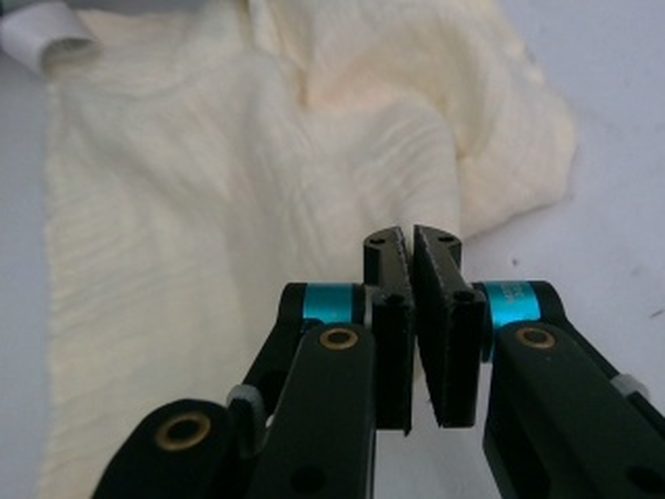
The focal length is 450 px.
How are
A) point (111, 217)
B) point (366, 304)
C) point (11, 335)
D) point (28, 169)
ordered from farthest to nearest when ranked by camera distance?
point (28, 169)
point (111, 217)
point (11, 335)
point (366, 304)

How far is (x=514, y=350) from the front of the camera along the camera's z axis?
0.213ft

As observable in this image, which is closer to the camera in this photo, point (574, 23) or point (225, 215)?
point (225, 215)

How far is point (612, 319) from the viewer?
0.436 feet

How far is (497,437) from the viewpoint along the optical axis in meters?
0.070

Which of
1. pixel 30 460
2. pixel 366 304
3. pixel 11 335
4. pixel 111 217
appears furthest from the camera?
pixel 111 217

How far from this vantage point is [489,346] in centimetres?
7.8

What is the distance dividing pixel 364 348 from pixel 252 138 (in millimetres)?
127

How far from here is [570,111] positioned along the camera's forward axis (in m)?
0.178

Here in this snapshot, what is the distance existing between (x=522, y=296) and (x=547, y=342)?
0.014m

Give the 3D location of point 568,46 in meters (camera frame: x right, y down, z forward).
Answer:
(0.108, -0.093, 0.199)

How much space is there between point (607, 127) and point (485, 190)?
0.215 ft

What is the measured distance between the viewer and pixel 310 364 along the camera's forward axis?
6.4 centimetres

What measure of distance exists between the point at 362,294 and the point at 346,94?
114mm

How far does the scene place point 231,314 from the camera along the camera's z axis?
16.3 cm

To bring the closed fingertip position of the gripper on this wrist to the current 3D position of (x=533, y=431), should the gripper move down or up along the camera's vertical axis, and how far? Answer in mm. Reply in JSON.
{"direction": "down", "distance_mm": 17}

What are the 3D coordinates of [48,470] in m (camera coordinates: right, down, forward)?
(-0.089, 0.070, 0.148)

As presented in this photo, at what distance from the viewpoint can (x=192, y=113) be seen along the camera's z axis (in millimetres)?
194

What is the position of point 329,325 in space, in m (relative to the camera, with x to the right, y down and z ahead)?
(0.000, 0.012, 0.074)

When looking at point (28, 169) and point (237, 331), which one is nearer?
point (237, 331)

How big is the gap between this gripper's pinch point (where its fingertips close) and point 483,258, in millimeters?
55

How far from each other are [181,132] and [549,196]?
0.148 meters

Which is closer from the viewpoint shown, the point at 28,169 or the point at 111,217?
the point at 111,217

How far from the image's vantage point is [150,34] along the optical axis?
279mm

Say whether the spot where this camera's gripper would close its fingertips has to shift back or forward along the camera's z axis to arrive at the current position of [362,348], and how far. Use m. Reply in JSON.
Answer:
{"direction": "back", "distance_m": 0.044}

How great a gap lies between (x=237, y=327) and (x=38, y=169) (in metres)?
0.150

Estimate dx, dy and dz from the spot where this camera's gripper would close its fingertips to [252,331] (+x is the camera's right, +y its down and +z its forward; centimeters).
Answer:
(-4.3, 2.2, 4.6)
